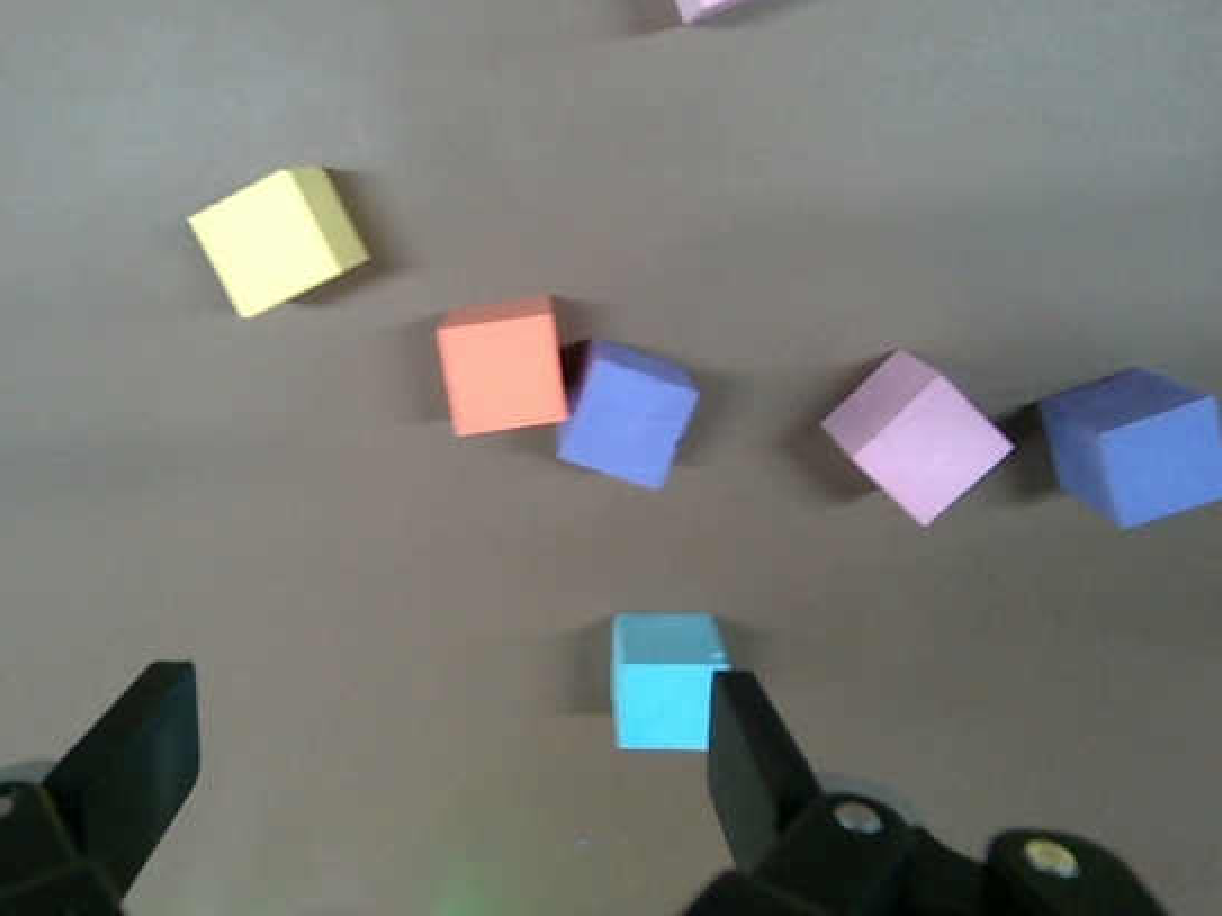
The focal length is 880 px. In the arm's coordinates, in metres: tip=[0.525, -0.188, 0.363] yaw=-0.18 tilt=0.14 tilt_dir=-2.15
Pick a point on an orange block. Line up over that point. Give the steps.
Orange block: pixel (498, 352)
Going straight down, the gripper lands at: (522, 374)
Offset right in the image: about -0.012 m
Offset up in the image: about 0.012 m
Image right, in the arm's axes = (cos(yaw), sin(yaw)) = (cos(-0.18), sin(-0.18)) = (0.984, -0.179)
Image up, in the arm's axes = (-sin(yaw), cos(yaw)) = (0.179, 0.984)
Move = offset right * image right + offset up * image up = -0.012 * (0.984, -0.179) + 0.012 * (0.179, 0.984) = (-0.010, 0.014) m
Target = tip + move = (0.525, -0.188) + (-0.010, 0.014) = (0.515, -0.174) m
Length of the move = sqrt((-0.010)^2 + 0.014^2) = 0.017 m
Lined up before the move (within 0.02 m)? 0.017 < 0.02, so yes
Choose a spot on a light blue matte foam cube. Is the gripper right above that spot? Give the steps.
Light blue matte foam cube: pixel (633, 399)
Going straight down, the gripper lands at: (522, 374)
Offset right in the image: about 0.060 m
Offset up in the image: about -0.015 m
Image right, in the arm's axes = (cos(yaw), sin(yaw)) = (cos(-0.18), sin(-0.18)) = (0.984, -0.179)
Image up, in the arm's axes = (-sin(yaw), cos(yaw)) = (0.179, 0.984)
Move = offset right * image right + offset up * image up = 0.060 * (0.984, -0.179) + (-0.015) * (0.179, 0.984) = (0.056, -0.025) m
Target = tip + move = (0.525, -0.188) + (0.056, -0.025) = (0.581, -0.213) m
Length of the move = sqrt(0.056^2 + (-0.025)^2) = 0.061 m
Lined up (within 0.02 m)? 0.061 >= 0.02, so no
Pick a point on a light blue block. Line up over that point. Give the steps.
Light blue block: pixel (669, 656)
Going straight down, the gripper lands at: (522, 374)
Offset right in the image: about 0.085 m
Offset up in the image: about -0.177 m
Image right, in the arm's axes = (cos(yaw), sin(yaw)) = (cos(-0.18), sin(-0.18)) = (0.984, -0.179)
Image up, in the arm's axes = (-sin(yaw), cos(yaw)) = (0.179, 0.984)
Move = offset right * image right + offset up * image up = 0.085 * (0.984, -0.179) + (-0.177) * (0.179, 0.984) = (0.052, -0.189) m
Target = tip + move = (0.525, -0.188) + (0.052, -0.189) = (0.577, -0.377) m
Length of the move = sqrt(0.052^2 + (-0.189)^2) = 0.196 m
Lined up before the move (within 0.02 m)? 0.196 >= 0.02, so no
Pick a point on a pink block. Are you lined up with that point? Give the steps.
Pink block: pixel (910, 430)
Going straight down, the gripper lands at: (522, 374)
Offset right in the image: about 0.206 m
Offset up in the image: about -0.032 m
Image right, in the arm's axes = (cos(yaw), sin(yaw)) = (cos(-0.18), sin(-0.18)) = (0.984, -0.179)
Image up, in the arm's axes = (-sin(yaw), cos(yaw)) = (0.179, 0.984)
Move = offset right * image right + offset up * image up = 0.206 * (0.984, -0.179) + (-0.032) * (0.179, 0.984) = (0.197, -0.068) m
Target = tip + move = (0.525, -0.188) + (0.197, -0.068) = (0.722, -0.256) m
Length of the move = sqrt(0.197^2 + (-0.068)^2) = 0.208 m
Lined up (within 0.02 m)? 0.208 >= 0.02, so no
